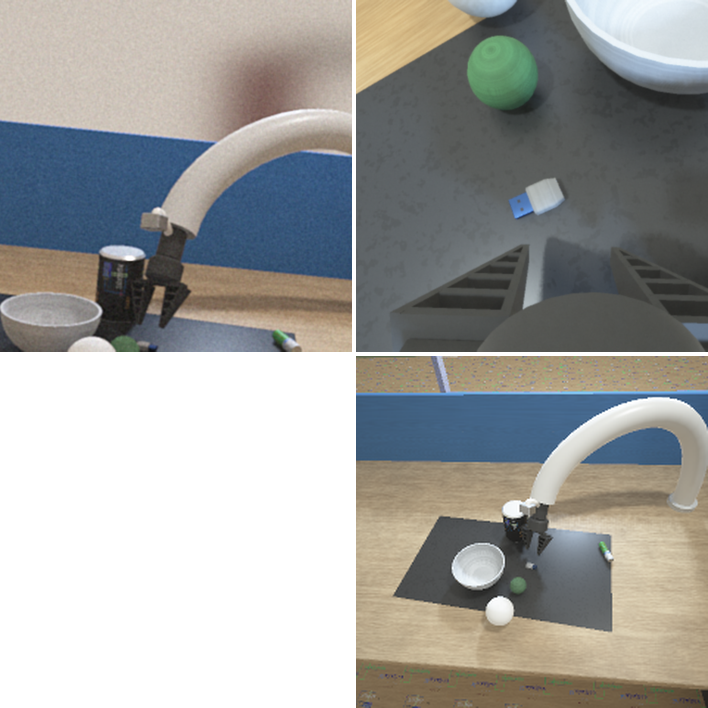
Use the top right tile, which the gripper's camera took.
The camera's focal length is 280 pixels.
Prompt: How far back from the lens is the USB stick at 537,198 in millimetres? Digits only.
Response: 161

Prompt: I'd like the distance from the camera to the spot at pixel 642,203. Use millimetres. Digits only.
Response: 155

Prompt: Estimate how far from the lens the ball at 502,73 is. Use millimetres. Digits only.
Response: 156

